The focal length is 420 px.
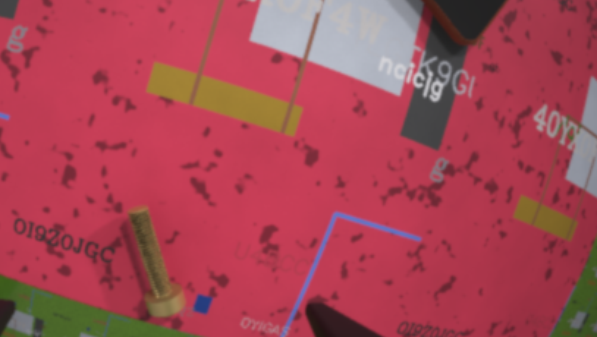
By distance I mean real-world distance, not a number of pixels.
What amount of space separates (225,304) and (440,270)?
4.90 inches

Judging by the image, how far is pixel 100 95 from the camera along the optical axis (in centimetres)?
17.1

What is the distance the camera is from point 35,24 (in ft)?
0.513

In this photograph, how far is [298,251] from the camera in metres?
0.209

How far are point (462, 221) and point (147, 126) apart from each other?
17.7 cm

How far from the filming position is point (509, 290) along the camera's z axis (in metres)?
0.253

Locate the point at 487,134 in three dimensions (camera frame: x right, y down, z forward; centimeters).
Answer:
(10.8, -1.9, 22.3)

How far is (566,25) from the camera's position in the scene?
0.741 feet

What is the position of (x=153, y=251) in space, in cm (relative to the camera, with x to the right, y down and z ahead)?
(-6.4, 3.8, 17.8)

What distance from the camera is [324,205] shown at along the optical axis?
207mm

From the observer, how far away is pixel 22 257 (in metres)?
0.176

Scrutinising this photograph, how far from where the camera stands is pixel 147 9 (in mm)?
169

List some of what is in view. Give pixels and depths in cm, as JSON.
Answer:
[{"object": "bolt", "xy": [162, 292], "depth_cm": 18.2}]
